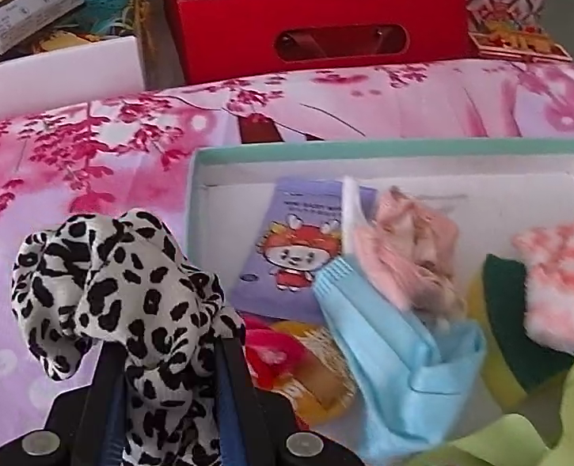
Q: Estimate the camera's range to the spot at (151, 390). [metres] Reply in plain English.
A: The camera sees the spot at (151, 390) at a depth of 0.102m.
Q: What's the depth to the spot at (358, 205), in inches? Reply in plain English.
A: The range from the camera to the spot at (358, 205) is 10.5in.
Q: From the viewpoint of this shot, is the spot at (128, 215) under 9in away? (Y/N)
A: Y
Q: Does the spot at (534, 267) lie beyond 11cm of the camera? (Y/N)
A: Y
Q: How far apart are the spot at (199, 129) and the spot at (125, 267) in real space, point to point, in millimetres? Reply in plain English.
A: The straight-line distance between the spot at (199, 129) and the spot at (125, 267) is 258mm.
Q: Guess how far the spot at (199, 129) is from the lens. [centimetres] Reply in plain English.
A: Measured from the camera, the spot at (199, 129) is 35.1cm away.
